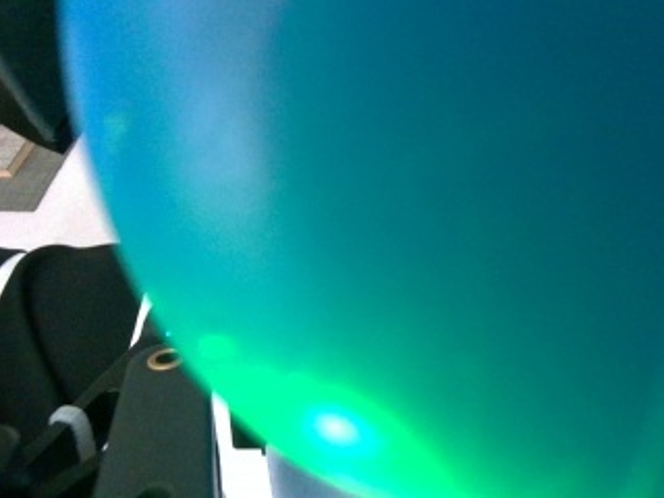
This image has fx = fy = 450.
> I'd like the distance from the camera to pixel [92, 229].
~1286 millimeters.
> What distance separates pixel [9, 370] from the camera?
~284 millimeters.
> Estimate, in the real 3D scene, the distance from pixel [5, 164] to pixel [79, 360].
~1469 millimeters.
> Out of pixel [90, 328] and pixel [102, 416], which one is the farther away?
Pixel [90, 328].
> Is it the case that pixel [79, 360] is closer to the camera than pixel [81, 204]? Yes or no?
Yes.
